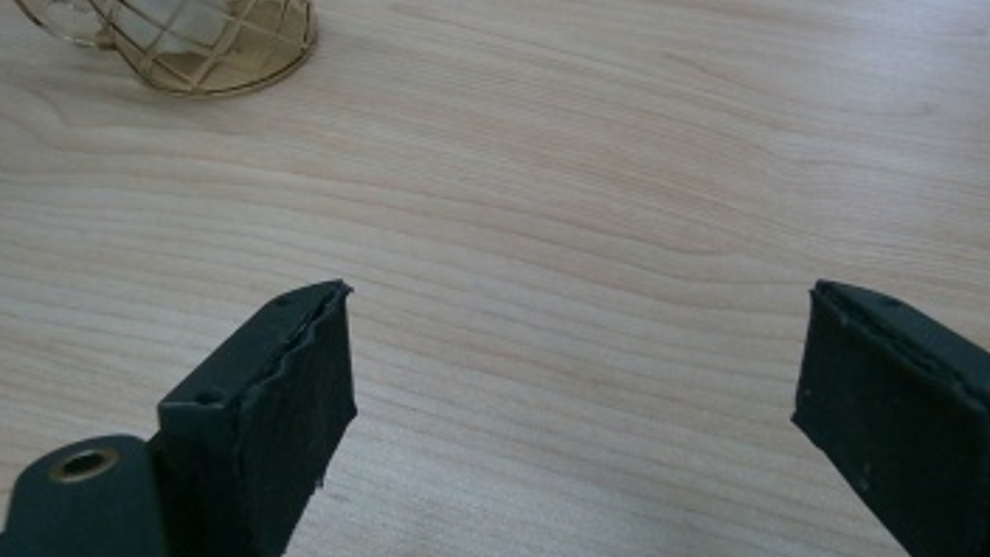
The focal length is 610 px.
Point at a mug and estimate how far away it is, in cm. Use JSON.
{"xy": [198, 1], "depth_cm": 19.3}
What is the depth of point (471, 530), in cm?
12.7
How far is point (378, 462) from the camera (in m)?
0.136
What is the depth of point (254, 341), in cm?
7.6
